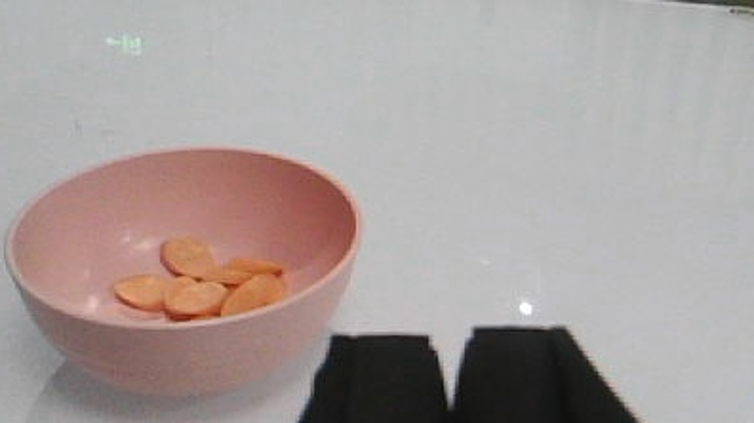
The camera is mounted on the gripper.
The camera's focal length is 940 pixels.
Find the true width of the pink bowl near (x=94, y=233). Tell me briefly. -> Around 4.6 inches, I'd say.
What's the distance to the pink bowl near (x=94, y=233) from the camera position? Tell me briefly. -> 15.4 inches.
